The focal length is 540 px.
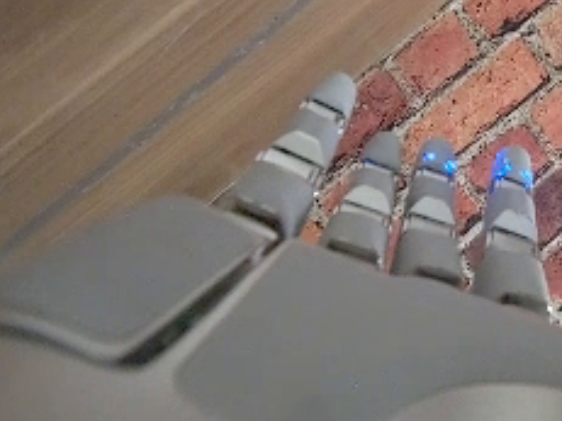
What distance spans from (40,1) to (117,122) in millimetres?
127

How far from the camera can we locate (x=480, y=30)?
0.55 m

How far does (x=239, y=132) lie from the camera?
20.00 inches

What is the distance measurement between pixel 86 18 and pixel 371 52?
0.33m

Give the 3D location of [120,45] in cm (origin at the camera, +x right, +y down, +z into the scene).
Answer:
(-6.7, -7.1, 28.3)

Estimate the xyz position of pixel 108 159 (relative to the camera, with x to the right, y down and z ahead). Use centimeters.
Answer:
(-9.7, -3.1, 39.3)

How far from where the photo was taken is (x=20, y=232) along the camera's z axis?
41.5 cm

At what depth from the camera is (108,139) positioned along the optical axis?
36.7 cm

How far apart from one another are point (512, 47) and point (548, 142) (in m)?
0.11

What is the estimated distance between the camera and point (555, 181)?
0.54 m

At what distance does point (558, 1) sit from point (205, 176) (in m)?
0.40

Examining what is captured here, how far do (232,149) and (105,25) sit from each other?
0.27 m

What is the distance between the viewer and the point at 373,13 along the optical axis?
1.470 feet

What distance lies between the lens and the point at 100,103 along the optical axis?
323 mm

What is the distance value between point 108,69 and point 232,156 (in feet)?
0.85

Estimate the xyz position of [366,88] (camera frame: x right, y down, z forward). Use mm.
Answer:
(90, -122, 593)

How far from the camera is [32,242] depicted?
439mm

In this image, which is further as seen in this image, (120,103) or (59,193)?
(59,193)

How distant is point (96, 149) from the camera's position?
0.37 m
